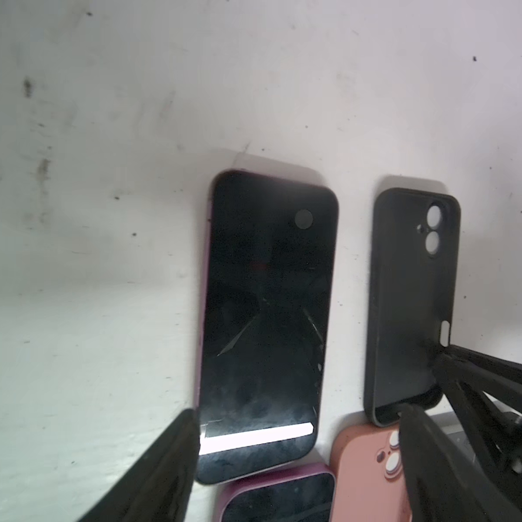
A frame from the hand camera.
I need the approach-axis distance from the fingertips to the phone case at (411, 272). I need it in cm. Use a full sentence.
Projected onto the approach axis, the distance from the fingertips to the phone case at (411, 272) comes to 11.7 cm.
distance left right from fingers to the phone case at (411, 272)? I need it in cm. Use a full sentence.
The lateral shift required before the jaws line up with the phone case at (411, 272) is 7.8 cm to the right.
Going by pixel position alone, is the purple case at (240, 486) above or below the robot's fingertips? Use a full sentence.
In the 2D image, the purple case at (240, 486) is below the robot's fingertips.
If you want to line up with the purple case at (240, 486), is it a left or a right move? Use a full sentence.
The purple case at (240, 486) is positioned to the gripper's left.
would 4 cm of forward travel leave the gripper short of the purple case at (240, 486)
No.
